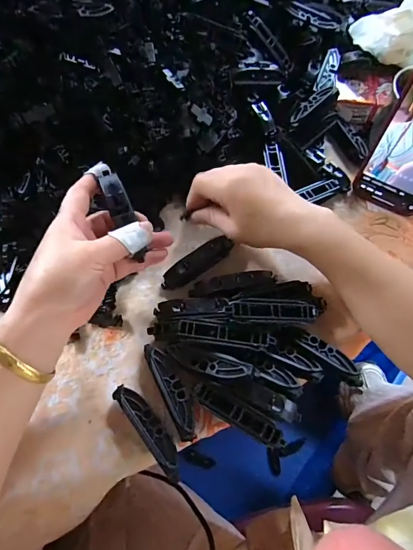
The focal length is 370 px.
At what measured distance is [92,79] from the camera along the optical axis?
34.3 cm

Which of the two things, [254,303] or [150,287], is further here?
[150,287]

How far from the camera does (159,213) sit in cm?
39.1

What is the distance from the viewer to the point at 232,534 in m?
0.496

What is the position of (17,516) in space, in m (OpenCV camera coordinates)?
(-0.143, 0.184, 0.300)

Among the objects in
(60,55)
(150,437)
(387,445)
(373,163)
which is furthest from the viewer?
(387,445)

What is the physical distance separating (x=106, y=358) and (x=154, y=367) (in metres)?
0.047

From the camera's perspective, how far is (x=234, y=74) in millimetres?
380

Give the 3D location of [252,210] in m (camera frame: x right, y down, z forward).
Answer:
(0.039, -0.054, 0.308)

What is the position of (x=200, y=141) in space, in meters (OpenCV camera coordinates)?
(-0.006, -0.135, 0.373)

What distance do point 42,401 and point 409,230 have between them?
15.41 inches

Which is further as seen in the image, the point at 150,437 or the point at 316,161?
the point at 316,161

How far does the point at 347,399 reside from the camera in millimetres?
749

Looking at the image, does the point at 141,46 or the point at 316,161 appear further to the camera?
the point at 316,161

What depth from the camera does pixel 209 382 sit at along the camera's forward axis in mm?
296

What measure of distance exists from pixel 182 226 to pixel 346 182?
0.189 meters

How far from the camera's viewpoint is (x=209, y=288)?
0.340m

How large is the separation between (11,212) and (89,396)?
17.8 centimetres

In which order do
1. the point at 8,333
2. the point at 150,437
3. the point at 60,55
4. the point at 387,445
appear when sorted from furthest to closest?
the point at 387,445 > the point at 60,55 > the point at 150,437 > the point at 8,333

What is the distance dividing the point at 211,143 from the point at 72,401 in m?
0.271

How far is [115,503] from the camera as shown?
473 millimetres

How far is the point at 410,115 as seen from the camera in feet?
1.114

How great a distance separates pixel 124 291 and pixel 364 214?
0.266 metres
